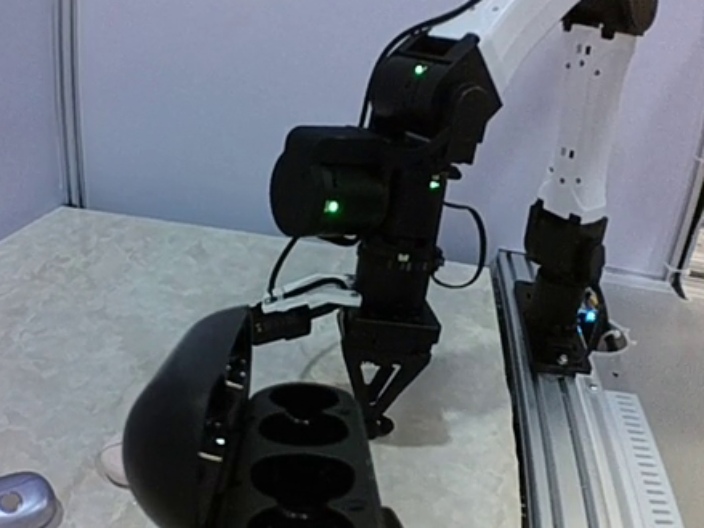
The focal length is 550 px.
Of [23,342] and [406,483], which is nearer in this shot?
[406,483]

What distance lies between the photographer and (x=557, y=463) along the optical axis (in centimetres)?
41.8

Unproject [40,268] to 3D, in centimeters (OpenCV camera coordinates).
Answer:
(-40.3, 0.8, 63.0)

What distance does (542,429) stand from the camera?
46.3cm

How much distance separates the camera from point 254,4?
726 millimetres

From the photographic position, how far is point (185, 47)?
767 millimetres

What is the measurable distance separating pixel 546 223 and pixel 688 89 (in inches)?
14.74

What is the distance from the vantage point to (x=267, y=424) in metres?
0.095

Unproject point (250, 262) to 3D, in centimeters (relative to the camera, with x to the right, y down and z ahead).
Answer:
(-13.3, -0.2, 70.9)

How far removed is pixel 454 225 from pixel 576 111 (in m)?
0.348

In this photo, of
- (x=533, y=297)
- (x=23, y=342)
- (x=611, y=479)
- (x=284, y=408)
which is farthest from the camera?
(x=533, y=297)

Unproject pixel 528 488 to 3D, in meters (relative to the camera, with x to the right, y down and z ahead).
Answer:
(0.144, 0.179, 0.400)

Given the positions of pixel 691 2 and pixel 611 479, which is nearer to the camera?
pixel 611 479

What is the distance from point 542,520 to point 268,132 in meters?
0.647

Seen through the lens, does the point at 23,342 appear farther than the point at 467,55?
Yes

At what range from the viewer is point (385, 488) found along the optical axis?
1.261 feet

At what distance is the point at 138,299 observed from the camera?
0.594 m

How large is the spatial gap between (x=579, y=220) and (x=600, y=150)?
0.074 metres

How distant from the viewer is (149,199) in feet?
2.899

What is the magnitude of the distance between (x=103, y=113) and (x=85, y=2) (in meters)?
0.196

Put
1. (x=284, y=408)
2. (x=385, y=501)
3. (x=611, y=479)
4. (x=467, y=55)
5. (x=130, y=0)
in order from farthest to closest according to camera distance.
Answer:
(x=130, y=0)
(x=611, y=479)
(x=385, y=501)
(x=467, y=55)
(x=284, y=408)

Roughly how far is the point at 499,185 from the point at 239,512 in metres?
0.767

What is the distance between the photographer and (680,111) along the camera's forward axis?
2.233 feet
